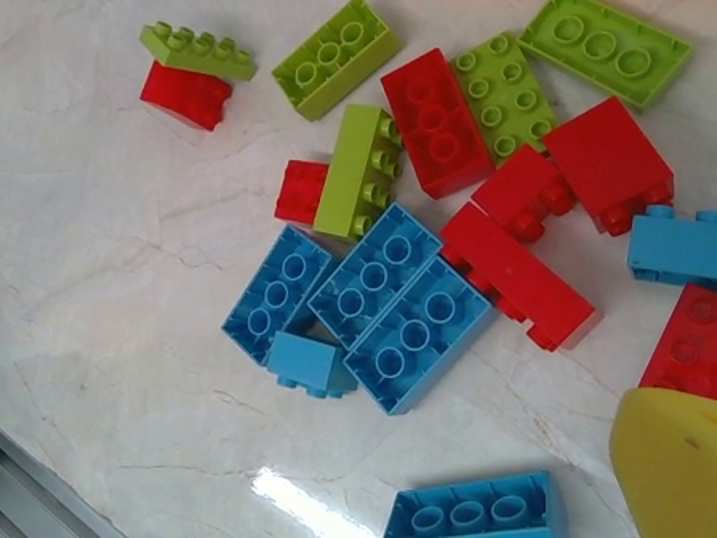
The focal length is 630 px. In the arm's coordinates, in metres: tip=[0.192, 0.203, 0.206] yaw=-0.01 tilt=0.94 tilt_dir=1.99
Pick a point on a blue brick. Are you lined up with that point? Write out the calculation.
Blue brick: at (506, 522)
Going straight down, the gripper lands at: (536, 424)
Gap right in the picture ≈ -0.011 m
Gap up in the picture ≈ -0.034 m
Picture right, in the arm's axes = (cos(yaw), sin(yaw)) = (cos(-0.01), sin(-0.01)) = (1.000, -0.010)
Picture up, in the arm's axes = (-sin(yaw), cos(yaw)) = (0.010, 1.000)
Move = gap right * picture right + gap up * picture up = -0.011 * (1.000, -0.010) + (-0.034) * (0.010, 1.000) = (-0.011, -0.034) m
Goal = tip + move = (0.192, 0.203) + (-0.011, -0.034) = (0.181, 0.169) m
Length of the move = sqrt((-0.011)^2 + (-0.034)^2) = 0.036 m
Lined up (within 0.02 m)? 0.036 >= 0.02, so no
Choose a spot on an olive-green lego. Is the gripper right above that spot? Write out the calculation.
Olive-green lego: at (352, 42)
Going straight down, the gripper lands at: (536, 424)
Gap right in the picture ≈ -0.060 m
Gap up in the picture ≈ 0.184 m
Picture right, in the arm's axes = (cos(yaw), sin(yaw)) = (cos(-0.01), sin(-0.01)) = (1.000, -0.010)
Picture up, in the arm's axes = (-sin(yaw), cos(yaw)) = (0.010, 1.000)
Move = gap right * picture right + gap up * picture up = -0.060 * (1.000, -0.010) + 0.184 * (0.010, 1.000) = (-0.058, 0.185) m
Goal = tip + move = (0.192, 0.203) + (-0.058, 0.185) = (0.134, 0.388) m
Length of the move = sqrt((-0.058)^2 + 0.185^2) = 0.194 m
Lined up (within 0.02 m)? 0.194 >= 0.02, so no
